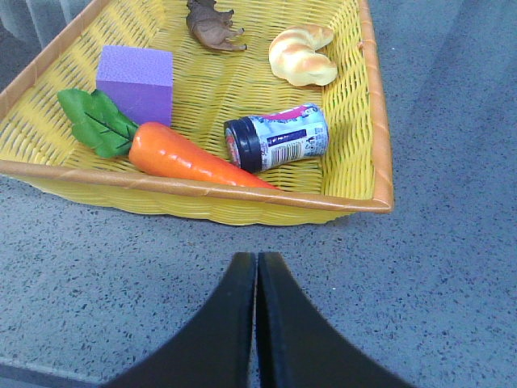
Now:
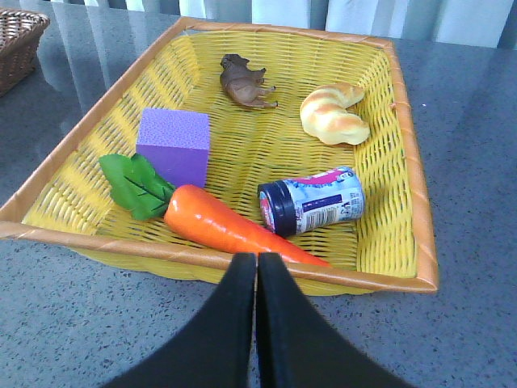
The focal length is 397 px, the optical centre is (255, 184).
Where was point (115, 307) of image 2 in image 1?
[83, 242]
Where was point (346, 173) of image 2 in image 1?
[310, 108]
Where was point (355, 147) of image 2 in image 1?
[323, 88]
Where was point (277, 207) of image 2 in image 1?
[242, 142]
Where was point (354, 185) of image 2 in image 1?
[318, 120]
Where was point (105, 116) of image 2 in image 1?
[63, 54]
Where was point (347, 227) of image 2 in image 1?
[313, 164]
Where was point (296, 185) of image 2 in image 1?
[261, 120]
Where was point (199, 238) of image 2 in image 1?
[165, 173]
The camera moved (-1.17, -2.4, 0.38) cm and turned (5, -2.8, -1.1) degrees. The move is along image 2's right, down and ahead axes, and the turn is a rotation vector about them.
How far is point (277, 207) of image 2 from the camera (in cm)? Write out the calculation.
Match in image 1: (242, 142)
Lens distortion: small
Without the rotation = (242, 142) rotated by (-5, 2.8, 1.1) degrees = (262, 177)
Disparity in y = 177 − 207 = -30 px
Pixels from centre = 177 − 184 = -7 px
Depth = (focal length × move down − pixels from centre × move ahead) ÷ disparity = (397 × (-2.4) − (-7) × 0.38) ÷ (-30) = (-952.8 − (-2.66)) ÷ (-30) = -950.14 ÷ (-30) = 31.7 cm
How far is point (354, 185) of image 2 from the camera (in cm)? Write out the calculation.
Match in image 1: (318, 120)
Lens distortion: small
Without the rotation = (318, 120) rotated by (-5, 2.8, 1.1) degrees = (338, 156)
Disparity in y = 156 − 185 = -29 px
Pixels from centre = 156 − 184 = -28 px
Depth = (focal length × move down − pixels from centre × move ahead) ÷ disparity = (397 × (-2.4) − (-28) × 0.38) ÷ (-29) = (-952.8 − (-10.64)) ÷ (-29) = -942.16 ÷ (-29) = 32.5 cm
